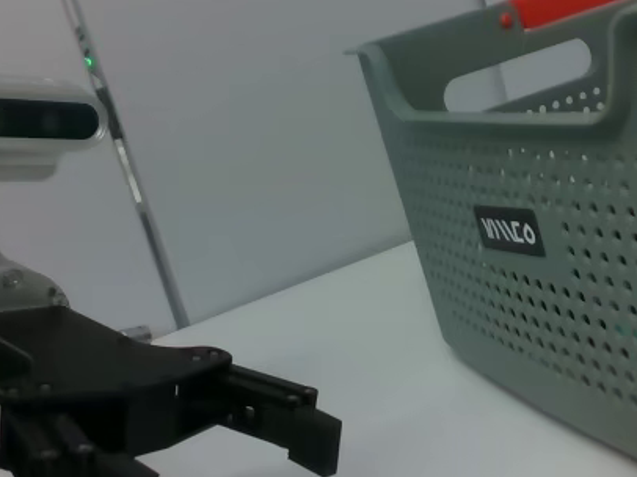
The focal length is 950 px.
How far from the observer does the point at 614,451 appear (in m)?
0.42

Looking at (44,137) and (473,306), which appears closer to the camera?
(44,137)

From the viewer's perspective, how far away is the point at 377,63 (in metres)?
0.50

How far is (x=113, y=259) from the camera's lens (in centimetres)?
78.7

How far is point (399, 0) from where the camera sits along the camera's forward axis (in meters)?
0.84

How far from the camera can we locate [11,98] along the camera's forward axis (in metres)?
0.39

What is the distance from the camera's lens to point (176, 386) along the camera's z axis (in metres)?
0.35

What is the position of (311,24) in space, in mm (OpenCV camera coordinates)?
(-6, -185, 817)

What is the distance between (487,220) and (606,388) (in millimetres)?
92

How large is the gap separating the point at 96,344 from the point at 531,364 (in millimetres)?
203

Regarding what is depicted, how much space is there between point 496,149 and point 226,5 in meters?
0.44

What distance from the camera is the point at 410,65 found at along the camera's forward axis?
58.0 centimetres

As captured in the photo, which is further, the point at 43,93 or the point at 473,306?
the point at 473,306

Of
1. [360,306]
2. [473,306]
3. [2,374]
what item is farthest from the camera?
[360,306]

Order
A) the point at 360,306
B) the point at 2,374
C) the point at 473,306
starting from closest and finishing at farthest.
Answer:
1. the point at 2,374
2. the point at 473,306
3. the point at 360,306

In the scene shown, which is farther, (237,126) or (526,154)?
(237,126)

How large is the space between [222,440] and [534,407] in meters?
0.18

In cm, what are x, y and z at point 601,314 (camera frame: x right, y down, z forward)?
(11.3, 3.0, 37.8)

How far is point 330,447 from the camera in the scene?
349 mm

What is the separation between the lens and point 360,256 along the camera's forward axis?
2.799ft

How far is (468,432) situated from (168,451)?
0.19 meters

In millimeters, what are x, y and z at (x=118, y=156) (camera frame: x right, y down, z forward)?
(-163, -67, 779)

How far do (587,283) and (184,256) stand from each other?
0.48m
